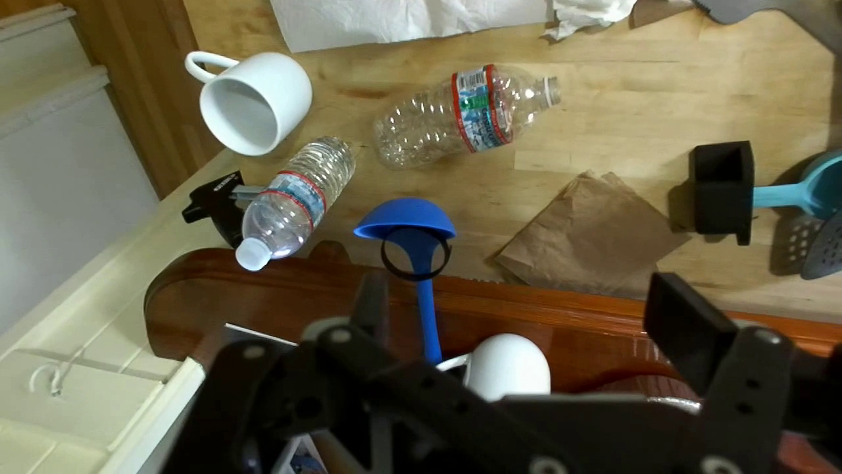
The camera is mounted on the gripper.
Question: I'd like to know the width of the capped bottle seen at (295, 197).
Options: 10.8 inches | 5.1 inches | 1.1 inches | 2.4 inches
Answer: 2.4 inches

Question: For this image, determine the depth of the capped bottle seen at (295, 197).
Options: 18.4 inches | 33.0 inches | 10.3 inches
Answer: 18.4 inches

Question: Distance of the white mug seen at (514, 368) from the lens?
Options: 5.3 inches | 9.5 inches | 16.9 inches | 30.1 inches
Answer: 16.9 inches

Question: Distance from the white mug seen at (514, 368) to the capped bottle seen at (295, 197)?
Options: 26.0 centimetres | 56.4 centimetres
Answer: 26.0 centimetres

